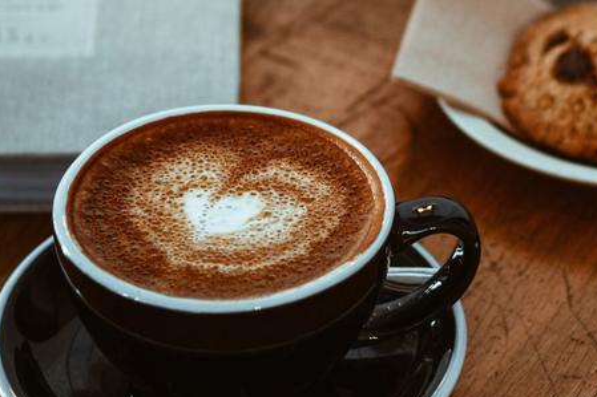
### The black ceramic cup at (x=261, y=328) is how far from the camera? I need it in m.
0.317 m, roughly.

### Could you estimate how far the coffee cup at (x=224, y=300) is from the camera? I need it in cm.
The depth is 31.6 cm.

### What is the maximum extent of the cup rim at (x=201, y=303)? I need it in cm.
It's about 8.7 cm long.

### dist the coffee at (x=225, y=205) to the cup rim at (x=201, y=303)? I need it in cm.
About 4.7 cm, straight-line.

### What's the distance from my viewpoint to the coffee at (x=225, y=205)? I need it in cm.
It's about 35.1 cm away.

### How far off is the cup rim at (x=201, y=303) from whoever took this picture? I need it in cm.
It's 31.2 cm away.

